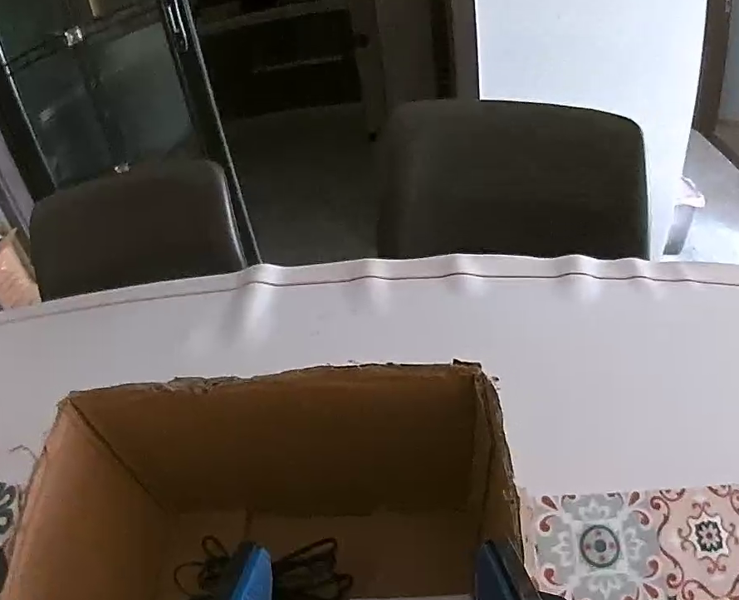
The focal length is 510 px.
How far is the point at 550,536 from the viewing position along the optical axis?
309mm

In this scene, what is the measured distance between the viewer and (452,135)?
680 mm

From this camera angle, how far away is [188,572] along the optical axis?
30.6cm

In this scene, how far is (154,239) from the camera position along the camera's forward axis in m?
0.645

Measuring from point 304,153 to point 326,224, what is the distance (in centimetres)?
81.9

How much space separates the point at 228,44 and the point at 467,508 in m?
3.314

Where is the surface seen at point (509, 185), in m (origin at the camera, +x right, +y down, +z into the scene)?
(0.190, -0.165, 0.684)

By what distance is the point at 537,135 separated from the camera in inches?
25.89

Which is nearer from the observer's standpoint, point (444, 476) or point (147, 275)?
point (444, 476)

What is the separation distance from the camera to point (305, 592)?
278 mm

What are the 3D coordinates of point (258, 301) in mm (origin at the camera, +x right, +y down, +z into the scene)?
(-120, 0, 549)

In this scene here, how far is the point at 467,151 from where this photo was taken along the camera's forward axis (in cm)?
68.2

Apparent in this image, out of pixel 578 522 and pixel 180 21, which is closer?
pixel 578 522

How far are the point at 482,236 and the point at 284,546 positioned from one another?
52.0 cm

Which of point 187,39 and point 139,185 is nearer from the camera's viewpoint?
point 139,185

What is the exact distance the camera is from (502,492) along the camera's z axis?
0.640 ft

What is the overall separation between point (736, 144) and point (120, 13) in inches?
133.33

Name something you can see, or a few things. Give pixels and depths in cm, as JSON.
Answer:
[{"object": "open cardboard box", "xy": [99, 465], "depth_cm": 27.3}]
